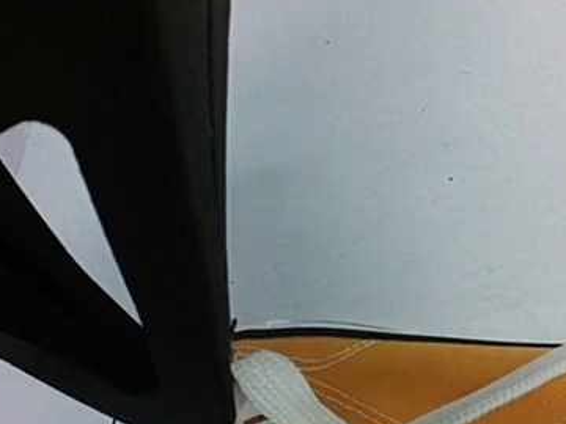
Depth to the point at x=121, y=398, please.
8 centimeters.
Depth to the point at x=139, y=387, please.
8 centimeters.
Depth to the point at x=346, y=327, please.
19 centimeters.
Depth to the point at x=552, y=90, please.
17 centimeters.
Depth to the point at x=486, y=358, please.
12 centimeters.
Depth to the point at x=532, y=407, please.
10 centimeters.
